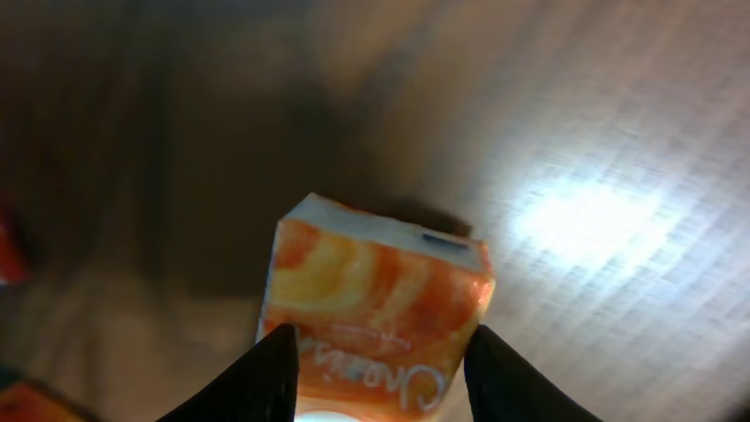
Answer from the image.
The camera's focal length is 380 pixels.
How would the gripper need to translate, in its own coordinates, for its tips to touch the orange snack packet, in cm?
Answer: 0.2 cm right, 1.9 cm up, 0.1 cm forward
